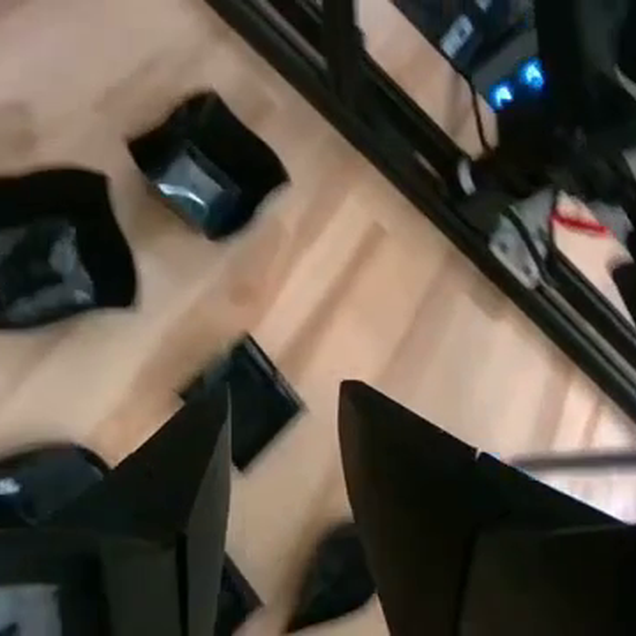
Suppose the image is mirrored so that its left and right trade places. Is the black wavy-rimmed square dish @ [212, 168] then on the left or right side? right
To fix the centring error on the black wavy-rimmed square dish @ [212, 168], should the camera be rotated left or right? left
